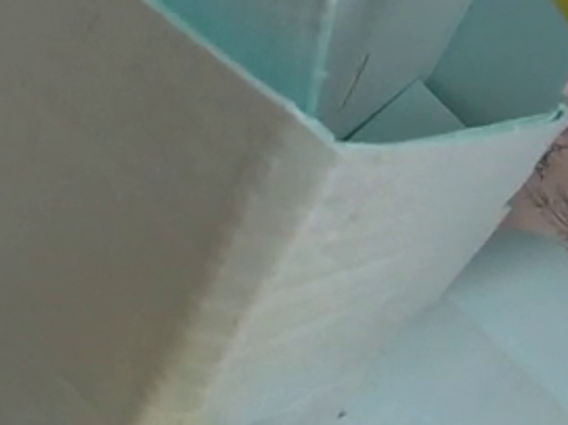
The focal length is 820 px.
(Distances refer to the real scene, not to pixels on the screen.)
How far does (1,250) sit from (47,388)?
0.02 metres

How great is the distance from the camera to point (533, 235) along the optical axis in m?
0.28

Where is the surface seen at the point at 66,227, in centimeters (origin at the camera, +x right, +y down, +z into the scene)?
(-2.2, 0.1, 8.3)

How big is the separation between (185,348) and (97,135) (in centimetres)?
2.2

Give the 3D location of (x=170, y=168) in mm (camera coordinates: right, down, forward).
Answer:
(-10, -4, 72)

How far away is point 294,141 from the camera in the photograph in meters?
0.06

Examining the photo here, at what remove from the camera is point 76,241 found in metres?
0.08

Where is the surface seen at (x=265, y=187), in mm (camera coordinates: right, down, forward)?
(-2, -2, 67)

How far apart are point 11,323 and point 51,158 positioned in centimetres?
2.5

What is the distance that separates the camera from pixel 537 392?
0.752ft

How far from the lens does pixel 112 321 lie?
0.275ft

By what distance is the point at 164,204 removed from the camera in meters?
0.07

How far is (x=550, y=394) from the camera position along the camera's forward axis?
23.1cm

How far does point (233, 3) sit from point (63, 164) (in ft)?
0.08

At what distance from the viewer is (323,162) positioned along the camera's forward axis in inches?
2.58

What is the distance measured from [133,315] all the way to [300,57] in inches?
1.29

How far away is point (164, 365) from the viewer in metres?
0.08
